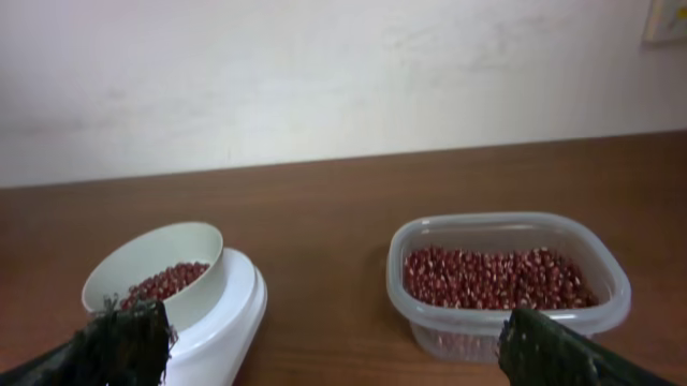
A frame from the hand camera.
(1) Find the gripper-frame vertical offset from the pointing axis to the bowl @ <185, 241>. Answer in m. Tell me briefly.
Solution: Move the gripper 0.127 m down.
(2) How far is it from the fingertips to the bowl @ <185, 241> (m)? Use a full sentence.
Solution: From the fingertips, the distance to the bowl @ <185, 241> comes to 0.315 m.
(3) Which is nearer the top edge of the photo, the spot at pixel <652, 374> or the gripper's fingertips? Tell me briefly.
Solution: The gripper's fingertips are nearer the top of the photo than the spot at pixel <652, 374>.
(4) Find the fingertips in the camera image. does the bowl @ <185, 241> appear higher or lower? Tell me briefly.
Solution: The bowl @ <185, 241> is higher in the camera image.
